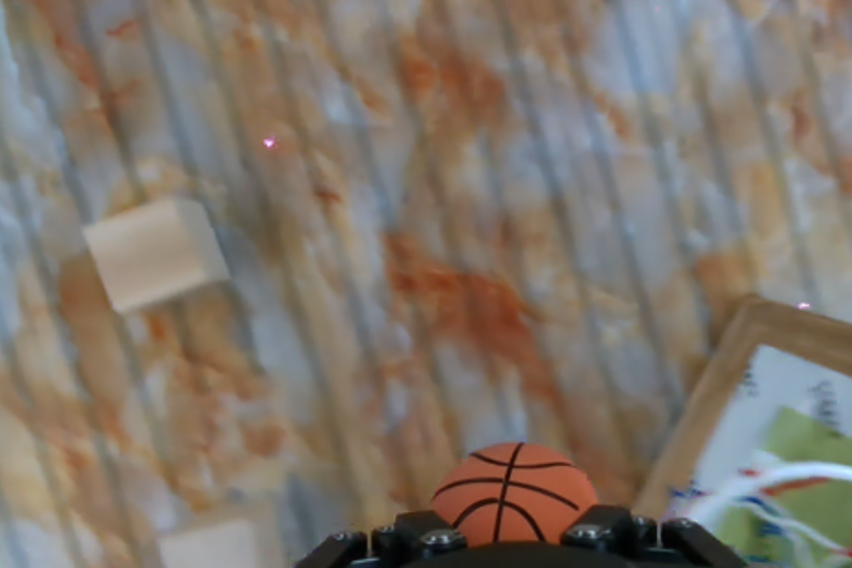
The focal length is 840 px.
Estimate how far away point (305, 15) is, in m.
0.59
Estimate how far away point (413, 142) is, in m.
0.60
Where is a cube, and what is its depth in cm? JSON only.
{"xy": [154, 245], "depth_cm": 53.6}
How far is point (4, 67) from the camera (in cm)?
58.6
